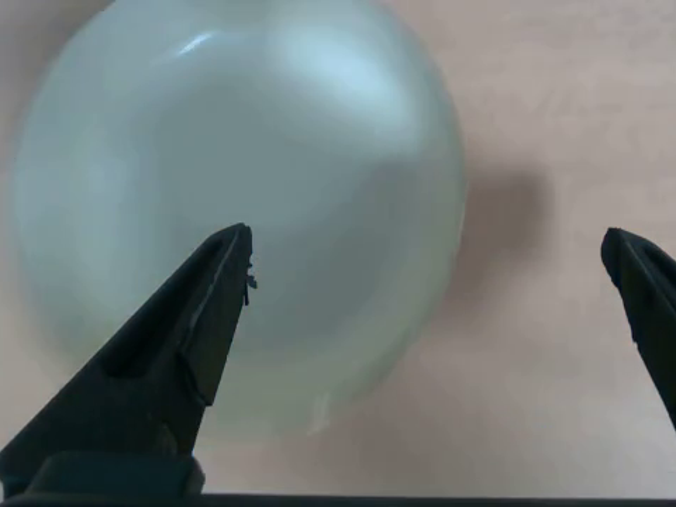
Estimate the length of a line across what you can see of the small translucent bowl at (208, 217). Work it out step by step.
True size ≈ 19.0 cm
Opposite edges: (9, 217), (462, 217)
Size in pixels = 462 - 9 = 453 px
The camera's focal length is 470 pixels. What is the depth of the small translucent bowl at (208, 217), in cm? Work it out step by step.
Distance = focal length · true size / size in pixels = 470 · 19.0 / 453 = 19.7 cm
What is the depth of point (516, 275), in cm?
17.8
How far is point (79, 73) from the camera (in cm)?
19.4
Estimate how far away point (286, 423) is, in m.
0.18
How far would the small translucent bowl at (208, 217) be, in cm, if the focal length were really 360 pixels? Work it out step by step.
Distance = focal length · true size / size in pixels = 360 · 19.0 / 453 = 15.1 cm
